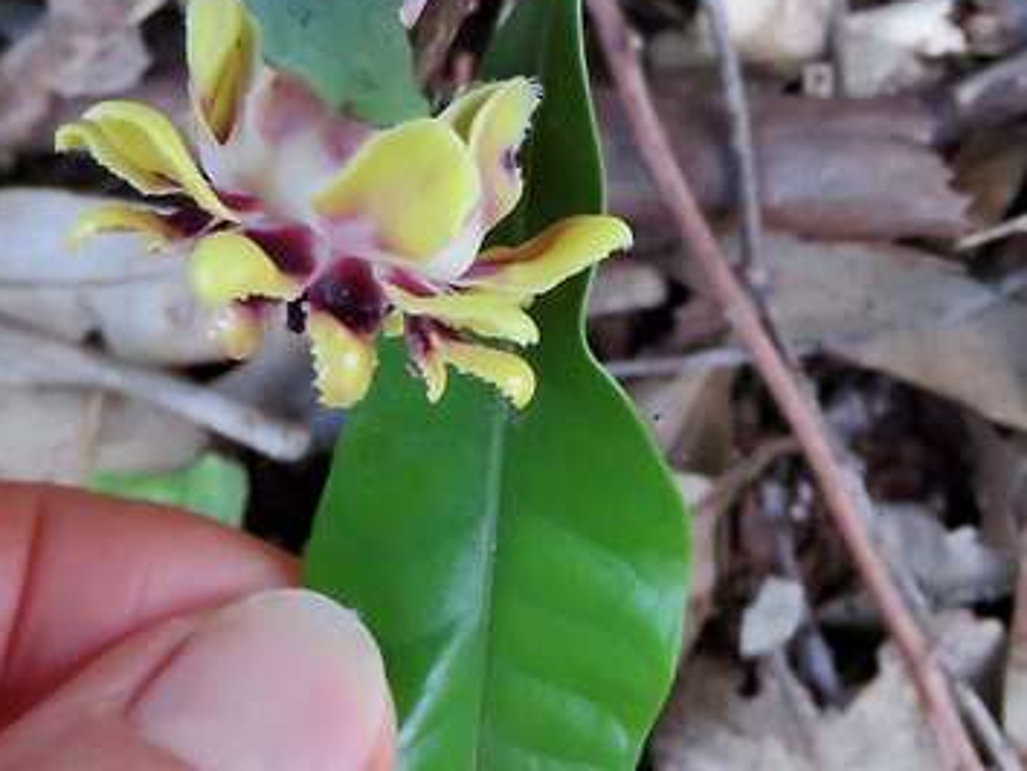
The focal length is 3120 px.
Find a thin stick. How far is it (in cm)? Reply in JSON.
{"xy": [715, 13], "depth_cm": 30.6}
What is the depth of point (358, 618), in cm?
25.9
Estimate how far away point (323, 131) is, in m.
0.221
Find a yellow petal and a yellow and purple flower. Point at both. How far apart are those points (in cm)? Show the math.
Yellow petal: at (140, 152), depth ≈ 22.3 cm
Yellow and purple flower: at (337, 210), depth ≈ 21.9 cm
Gap in the image plane ≈ 1.5 cm
Depth gap = 22.3 - 21.9 = 0.4 cm
Straight-line distance = √(gap in the image plane² + depth gap²) = √(1.5² + 0.4²) = 1.6 cm
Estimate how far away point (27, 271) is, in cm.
33.1
